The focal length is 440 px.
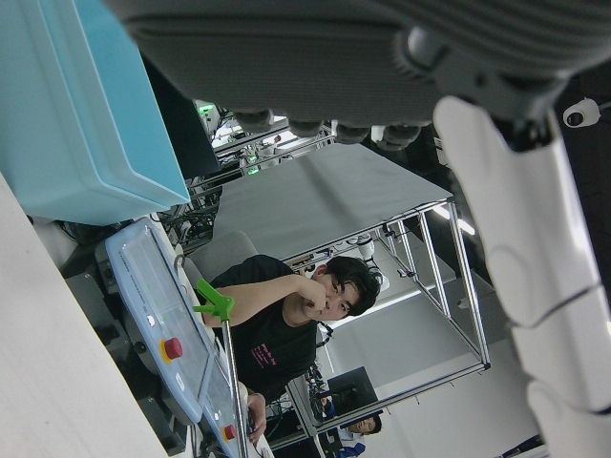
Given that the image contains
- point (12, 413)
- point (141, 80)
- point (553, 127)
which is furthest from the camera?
point (141, 80)

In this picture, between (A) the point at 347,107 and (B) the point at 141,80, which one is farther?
(B) the point at 141,80

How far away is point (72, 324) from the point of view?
0.402 m

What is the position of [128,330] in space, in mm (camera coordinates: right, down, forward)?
(-196, 114, 484)

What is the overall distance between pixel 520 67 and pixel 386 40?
22 millimetres

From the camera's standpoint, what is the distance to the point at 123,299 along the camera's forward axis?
0.476 m

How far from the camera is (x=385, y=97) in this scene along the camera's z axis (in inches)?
3.38

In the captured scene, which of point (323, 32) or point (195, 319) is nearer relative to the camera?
point (323, 32)

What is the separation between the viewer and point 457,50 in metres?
0.066

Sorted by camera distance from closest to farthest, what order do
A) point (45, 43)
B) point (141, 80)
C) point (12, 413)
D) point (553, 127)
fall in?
point (553, 127) → point (12, 413) → point (45, 43) → point (141, 80)

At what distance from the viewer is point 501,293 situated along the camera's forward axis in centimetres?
9.0

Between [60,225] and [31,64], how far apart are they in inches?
7.40

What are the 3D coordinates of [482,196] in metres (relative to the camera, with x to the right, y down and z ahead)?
(0.033, -0.006, 0.082)

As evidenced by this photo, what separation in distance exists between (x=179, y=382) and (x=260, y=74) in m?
0.536

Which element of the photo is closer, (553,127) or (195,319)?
(553,127)

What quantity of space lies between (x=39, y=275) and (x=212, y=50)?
0.383 metres

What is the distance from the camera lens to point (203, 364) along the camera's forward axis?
71.0 centimetres

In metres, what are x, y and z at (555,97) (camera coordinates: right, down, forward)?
(0.039, -0.020, 0.068)

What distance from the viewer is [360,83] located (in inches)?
3.23

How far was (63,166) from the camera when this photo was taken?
0.391 metres

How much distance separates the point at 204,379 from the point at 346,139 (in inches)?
24.12

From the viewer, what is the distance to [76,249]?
1.701 ft

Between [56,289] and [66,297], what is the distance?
0.57 inches
